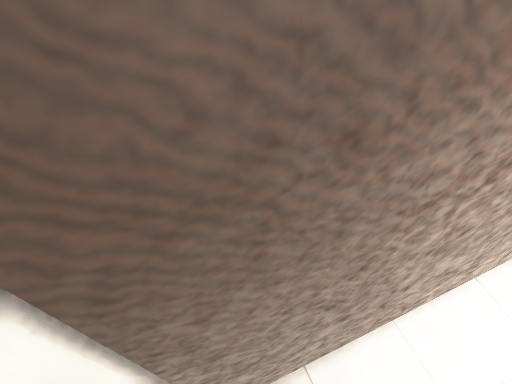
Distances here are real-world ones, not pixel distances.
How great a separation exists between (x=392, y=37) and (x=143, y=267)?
1.324ft

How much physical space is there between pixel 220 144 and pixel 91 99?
0.441 feet

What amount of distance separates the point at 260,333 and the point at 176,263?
467 millimetres

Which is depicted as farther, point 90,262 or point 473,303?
point 473,303

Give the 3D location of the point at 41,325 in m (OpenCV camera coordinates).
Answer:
(-0.319, 0.199, 0.556)

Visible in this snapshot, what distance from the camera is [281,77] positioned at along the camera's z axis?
35.9 cm

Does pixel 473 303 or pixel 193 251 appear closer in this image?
pixel 193 251

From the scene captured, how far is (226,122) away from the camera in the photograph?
372mm

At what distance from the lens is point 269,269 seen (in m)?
0.661

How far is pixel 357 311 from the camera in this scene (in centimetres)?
113.1

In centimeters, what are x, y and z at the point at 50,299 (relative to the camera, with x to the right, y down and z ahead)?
(-25.5, 13.4, 46.5)

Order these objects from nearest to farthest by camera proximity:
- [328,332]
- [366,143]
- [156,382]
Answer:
[366,143] → [156,382] → [328,332]

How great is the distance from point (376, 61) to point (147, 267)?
37.7cm

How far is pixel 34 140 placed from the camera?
0.302 m

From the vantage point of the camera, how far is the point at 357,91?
41.7 centimetres

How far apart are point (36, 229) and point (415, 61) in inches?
17.34

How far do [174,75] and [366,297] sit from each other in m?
0.926

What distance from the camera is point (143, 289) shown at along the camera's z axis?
0.537 metres

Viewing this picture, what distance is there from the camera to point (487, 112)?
0.570 m

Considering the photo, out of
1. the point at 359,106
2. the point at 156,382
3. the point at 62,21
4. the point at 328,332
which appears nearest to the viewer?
the point at 62,21

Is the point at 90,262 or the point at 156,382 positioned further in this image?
the point at 156,382

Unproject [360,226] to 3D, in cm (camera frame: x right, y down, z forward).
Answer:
(19.2, 6.3, 68.6)

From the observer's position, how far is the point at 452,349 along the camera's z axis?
1.410 meters
